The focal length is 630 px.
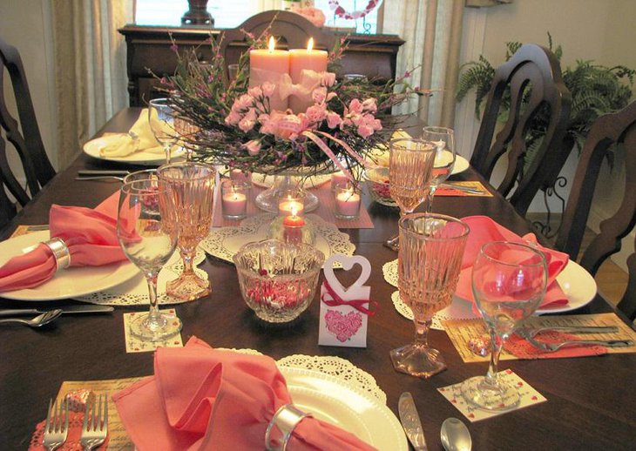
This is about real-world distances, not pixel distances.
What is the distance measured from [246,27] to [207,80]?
120cm

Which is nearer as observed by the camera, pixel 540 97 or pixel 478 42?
pixel 540 97

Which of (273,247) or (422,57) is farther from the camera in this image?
(422,57)

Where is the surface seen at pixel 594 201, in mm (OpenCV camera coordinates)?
(1560, -135, 3564)

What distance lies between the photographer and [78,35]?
3.23 m

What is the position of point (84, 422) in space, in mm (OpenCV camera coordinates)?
(-255, 215, 690)

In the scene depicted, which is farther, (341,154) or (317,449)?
(341,154)

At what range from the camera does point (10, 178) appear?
1677 millimetres

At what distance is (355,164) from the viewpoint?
1291 mm

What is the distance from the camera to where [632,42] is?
3.27 m

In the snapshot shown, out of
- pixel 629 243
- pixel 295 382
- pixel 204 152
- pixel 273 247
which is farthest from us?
pixel 629 243

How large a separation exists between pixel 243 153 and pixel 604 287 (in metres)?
2.34

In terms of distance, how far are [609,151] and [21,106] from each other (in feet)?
8.95

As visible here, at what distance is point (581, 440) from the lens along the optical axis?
708mm

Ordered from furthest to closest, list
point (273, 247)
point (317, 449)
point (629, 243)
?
point (629, 243), point (273, 247), point (317, 449)

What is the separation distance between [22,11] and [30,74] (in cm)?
32

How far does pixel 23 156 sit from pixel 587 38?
3037 mm

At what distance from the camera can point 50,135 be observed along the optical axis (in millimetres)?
3564

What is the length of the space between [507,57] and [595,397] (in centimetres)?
297

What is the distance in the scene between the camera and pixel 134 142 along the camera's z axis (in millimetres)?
1735

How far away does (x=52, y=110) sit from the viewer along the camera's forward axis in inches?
138

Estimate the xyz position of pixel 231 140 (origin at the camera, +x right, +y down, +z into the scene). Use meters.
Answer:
(-0.17, -0.16, 1.20)

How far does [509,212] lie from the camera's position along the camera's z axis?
1449 millimetres
